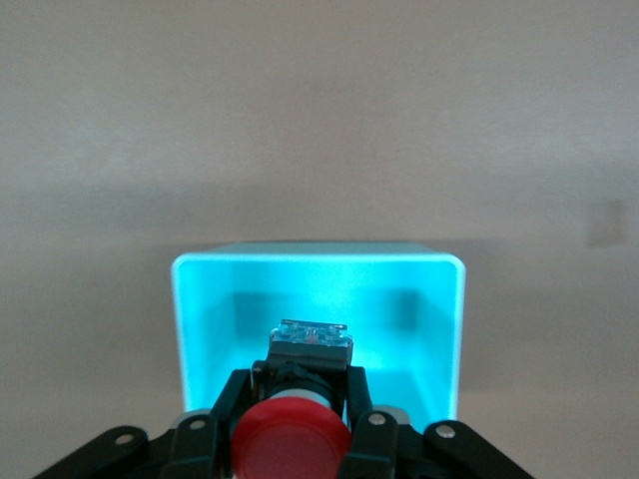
(1) depth from camera for the red button near <292, 434>
Reply in plain English.
Solution: Somewhere near 11.2cm.
(2) does the surface at <265, 402> sit closer to the lens than the surface at <104, 187> does
Answer yes or no.
Solution: yes
(3) Guess how far the surface at <474, 465> is from the lens. Reply in plain English.
Solution: Somewhere near 9.4cm.
(4) What is the distance between the camera and the surface at <223, 93>? Reply in plain English.
Solution: 23.9cm or so.
(5) i need the depth for the surface at <475, 181>
Reply in plain English.
Solution: 24.3cm or so.
(6) Estimate, in the real 3D scene, the distance from the red button near <292, 434> to the surface at <280, 116>. Reply in plain English.
Solution: Estimated: 18.7cm.
(7) What's the distance to the surface at <280, 116> from the camera position? Reply in plain English.
Solution: It's about 24.1cm away.
